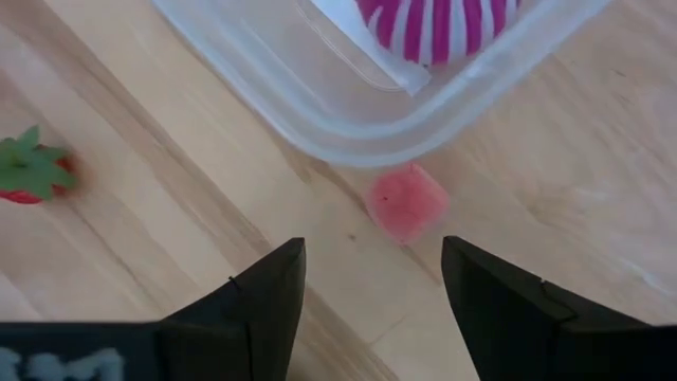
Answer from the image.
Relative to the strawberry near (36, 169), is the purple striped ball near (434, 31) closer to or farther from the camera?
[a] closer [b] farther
a
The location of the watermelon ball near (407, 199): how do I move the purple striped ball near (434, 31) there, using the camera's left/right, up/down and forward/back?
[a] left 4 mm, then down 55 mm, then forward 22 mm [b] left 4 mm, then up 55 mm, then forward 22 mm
a
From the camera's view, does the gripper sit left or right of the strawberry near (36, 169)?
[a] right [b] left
a
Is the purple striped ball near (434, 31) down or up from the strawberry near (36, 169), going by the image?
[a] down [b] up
b
